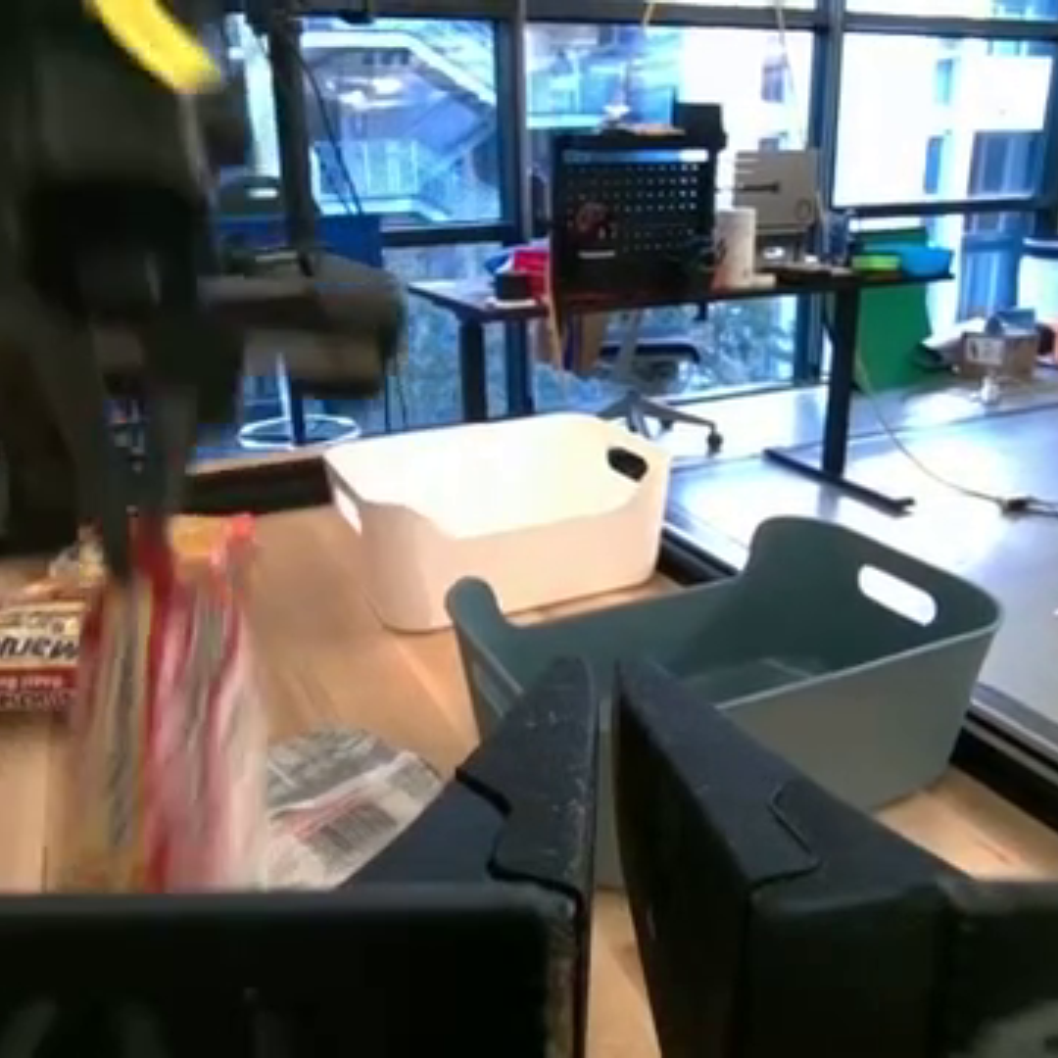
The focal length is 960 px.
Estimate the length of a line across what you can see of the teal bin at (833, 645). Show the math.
Physical size: about 21.2 cm
Opposite edges: (451, 590), (971, 688)
Size in pixels = sqrt((971 - 451)^2 + (688 - 590)^2) = 529 px
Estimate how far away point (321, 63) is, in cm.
329.3
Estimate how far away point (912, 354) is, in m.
4.581
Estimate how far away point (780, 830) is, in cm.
6.6
